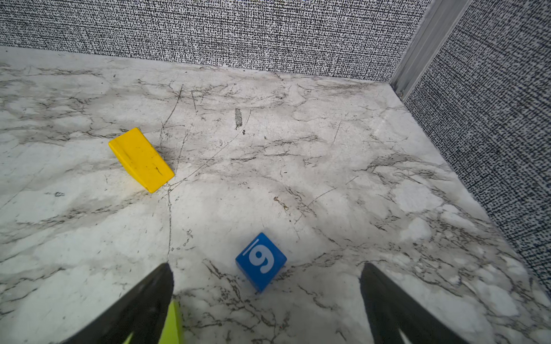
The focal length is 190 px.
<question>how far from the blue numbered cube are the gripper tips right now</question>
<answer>roughly 60 millimeters</answer>
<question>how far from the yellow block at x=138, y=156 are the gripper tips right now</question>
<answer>roughly 168 millimeters</answer>
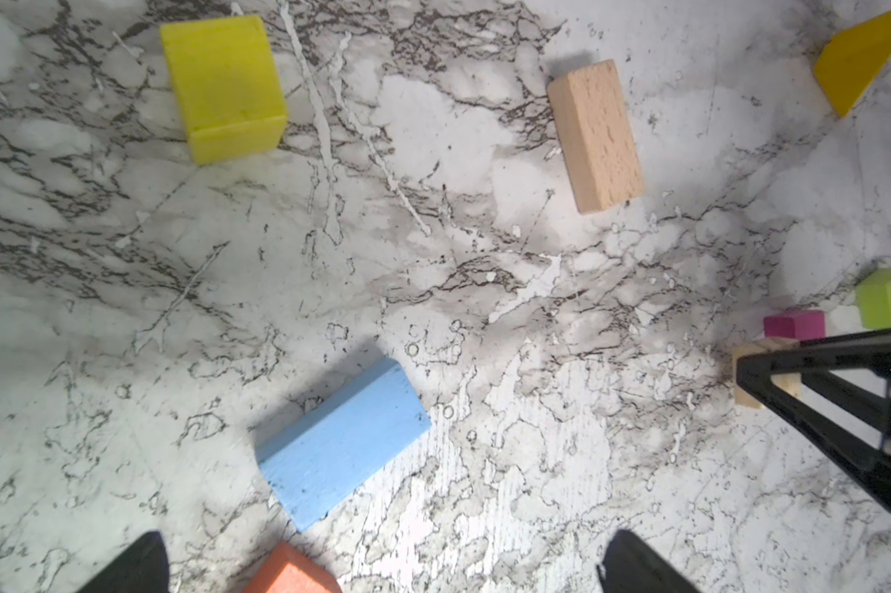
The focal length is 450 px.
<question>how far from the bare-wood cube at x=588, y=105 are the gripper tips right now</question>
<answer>roughly 193 millimeters</answer>
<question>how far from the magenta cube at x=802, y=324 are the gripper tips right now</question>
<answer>roughly 289 millimeters</answer>
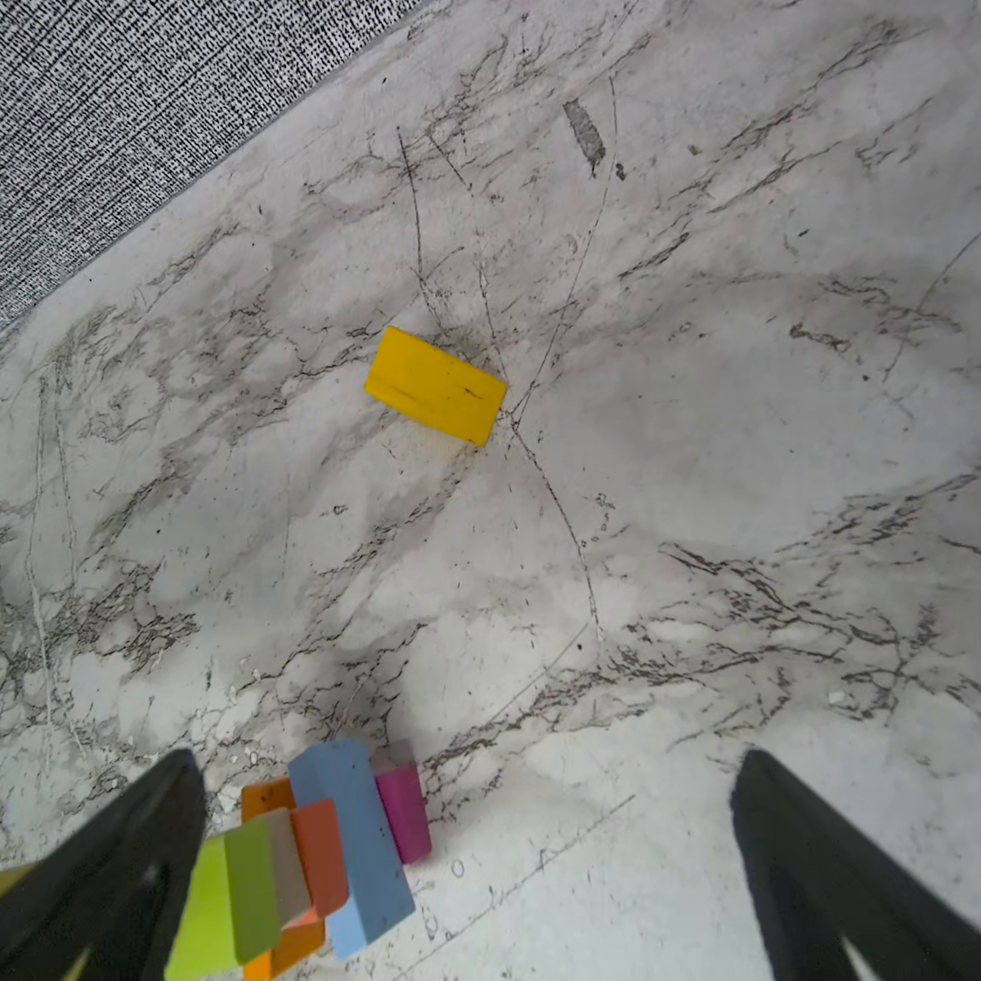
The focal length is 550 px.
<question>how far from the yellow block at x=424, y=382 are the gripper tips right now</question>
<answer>roughly 168 millimeters</answer>
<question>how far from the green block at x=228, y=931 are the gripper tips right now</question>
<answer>roughly 101 millimeters</answer>
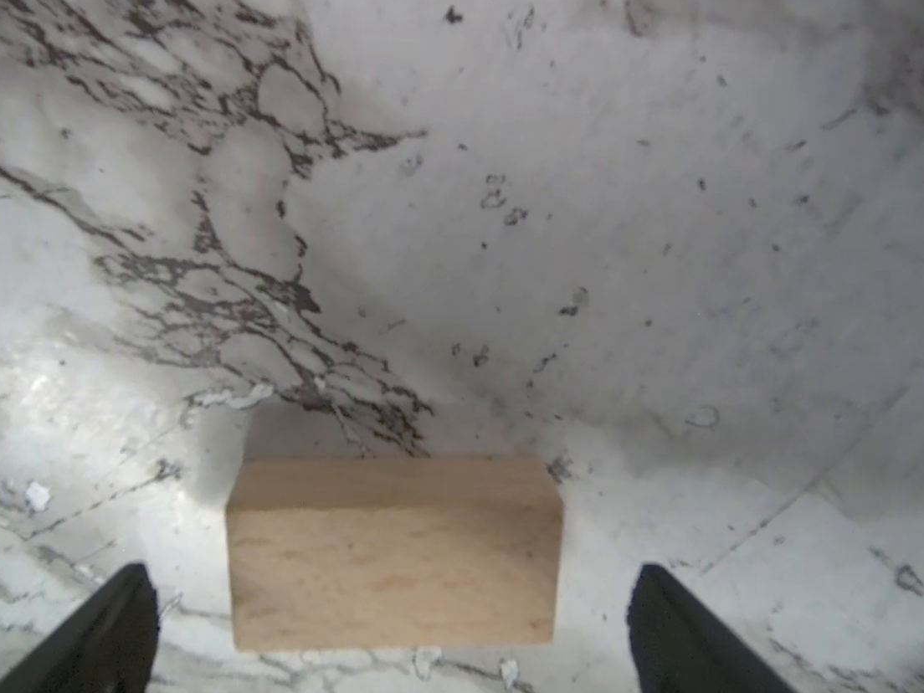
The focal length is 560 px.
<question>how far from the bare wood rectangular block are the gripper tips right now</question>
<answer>roughly 8 millimeters</answer>
